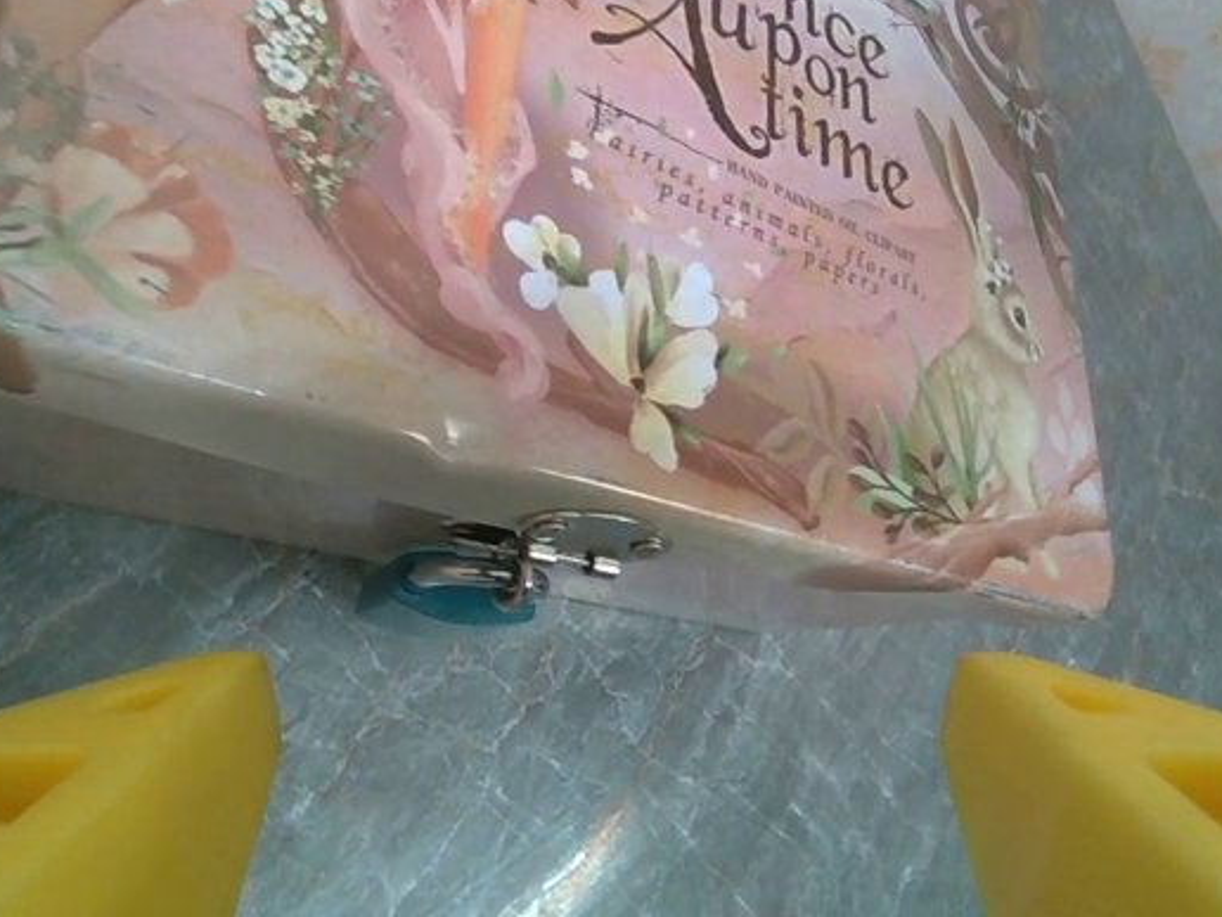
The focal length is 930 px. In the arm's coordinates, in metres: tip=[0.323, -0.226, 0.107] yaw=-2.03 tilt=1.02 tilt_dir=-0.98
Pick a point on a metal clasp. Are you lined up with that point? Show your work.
Metal clasp: at (567, 543)
Where the gripper would land if it went straight down: (547, 698)
Gap right in the image ≈ 0.011 m
Gap up in the image ≈ 0.020 m
Image right, in the arm's axes = (cos(yaw), sin(yaw)) = (cos(-2.03), sin(-2.03)) = (-0.443, -0.896)
Image up, in the arm's axes = (-sin(yaw), cos(yaw)) = (0.896, -0.443)
Move = gap right × image right + gap up × image up = 0.011 × (-0.443, -0.896) + 0.020 × (0.896, -0.443) = (0.013, -0.019) m
Goal = tip + move = (0.323, -0.226) + (0.013, -0.019) = (0.336, -0.245) m
Distance to move = √(0.013² + (-0.019)²) = 0.023 m
Lined up (within 0.02 m)? 0.023 ≥ 0.02, so no
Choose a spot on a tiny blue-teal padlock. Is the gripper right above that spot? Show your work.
Tiny blue-teal padlock: at (446, 584)
Where the gripper would land if it went straight down: (547, 698)
Gap right in the image ≈ 0.010 m (measured in the arm's xy plane; from this camera angle, the point appears left of the landing spot)
Gap up in the image ≈ 0.017 m
Image right, in the arm's axes = (cos(yaw), sin(yaw)) = (cos(-2.03), sin(-2.03)) = (-0.443, -0.896)
Image up, in the arm's axes = (-sin(yaw), cos(yaw)) = (0.896, -0.443)
Move = gap right × image right + gap up × image up = 0.010 × (-0.443, -0.896) + 0.017 × (0.896, -0.443) = (0.011, -0.016) m
Goal = tip + move = (0.323, -0.226) + (0.011, -0.016) = (0.334, -0.242) m
Distance to move = √(0.011² + (-0.016)²) = 0.019 m
Lined up (within 0.02 m)? 0.019 < 0.02, so yes
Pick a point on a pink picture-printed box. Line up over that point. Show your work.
Pink picture-printed box: at (564, 136)
Where the gripper would land if it went straight down: (547, 698)
Gap right in the image ≈ 0.001 m
Gap up in the image ≈ 0.072 m
Image right, in the arm's axes = (cos(yaw), sin(yaw)) = (cos(-2.03), sin(-2.03)) = (-0.443, -0.896)
Image up, in the arm's axes = (-sin(yaw), cos(yaw)) = (0.896, -0.443)
Move = gap right × image right + gap up × image up = 0.001 × (-0.443, -0.896) + 0.072 × (0.896, -0.443) = (0.064, -0.033) m
Goal = tip + move = (0.323, -0.226) + (0.064, -0.033) = (0.387, -0.259) m
Distance to move = √(0.064² + (-0.033)²) = 0.072 m
Lined up to begin with (within 0.02 m)? 0.072 ≥ 0.02, so no
